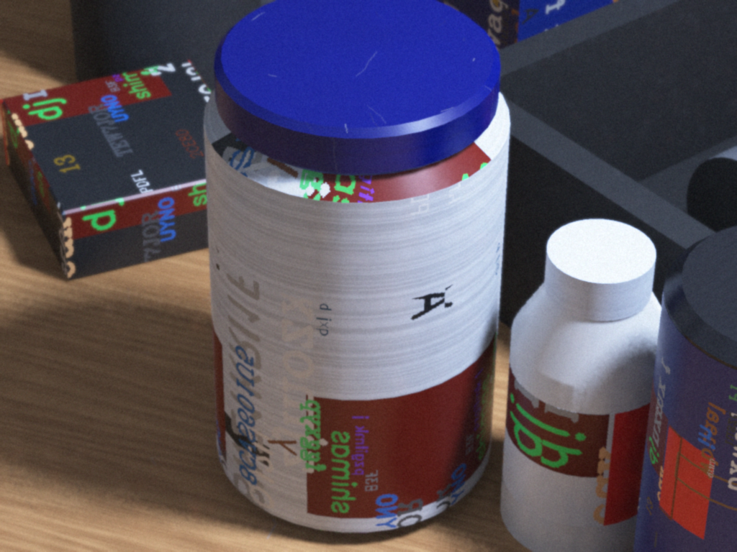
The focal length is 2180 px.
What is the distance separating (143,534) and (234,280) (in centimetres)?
9.2

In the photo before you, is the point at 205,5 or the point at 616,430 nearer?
the point at 616,430

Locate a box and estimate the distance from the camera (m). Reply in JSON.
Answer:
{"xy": [114, 166], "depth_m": 0.756}

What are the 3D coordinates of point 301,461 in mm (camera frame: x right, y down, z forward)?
(-19, 54, 632)

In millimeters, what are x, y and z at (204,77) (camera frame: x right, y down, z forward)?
(-62, -75, 831)

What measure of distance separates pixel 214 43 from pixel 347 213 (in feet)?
0.868

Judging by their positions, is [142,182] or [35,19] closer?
[142,182]

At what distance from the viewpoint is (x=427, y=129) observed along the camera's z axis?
569mm

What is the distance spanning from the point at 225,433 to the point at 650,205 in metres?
0.146

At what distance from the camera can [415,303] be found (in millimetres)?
598

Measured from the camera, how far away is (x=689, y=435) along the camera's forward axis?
553mm

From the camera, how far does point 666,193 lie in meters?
0.793

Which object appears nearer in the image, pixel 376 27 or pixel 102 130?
pixel 376 27

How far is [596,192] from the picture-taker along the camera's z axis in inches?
26.27

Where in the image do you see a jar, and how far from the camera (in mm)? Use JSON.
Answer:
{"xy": [355, 257], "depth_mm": 584}

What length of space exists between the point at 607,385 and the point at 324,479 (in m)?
0.089

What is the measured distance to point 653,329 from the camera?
608 mm

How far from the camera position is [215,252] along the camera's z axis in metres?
0.617

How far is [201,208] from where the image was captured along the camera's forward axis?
29.77 inches
